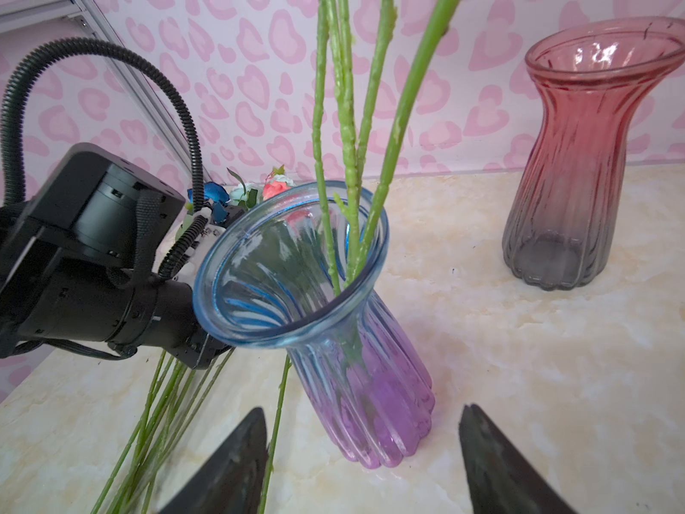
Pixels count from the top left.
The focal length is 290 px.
The Euclidean distance from the surface at (677, 327) to the surface at (501, 109) measures 35 centimetres.
From the lens, the surface at (584, 37) is about 22 centimetres away.
Seen from the camera, of the surface at (555, 449) and the surface at (501, 109) the further one is the surface at (501, 109).
Straight-line distance, the surface at (185, 342) to the surface at (165, 135): 66 centimetres.
Measured from the camera, the surface at (574, 459) is 21 centimetres away.
From the viewpoint of this photo, the surface at (185, 342) is 27 centimetres away.
Of the two, the surface at (677, 327) and the surface at (165, 135), the one nearest the camera is the surface at (677, 327).
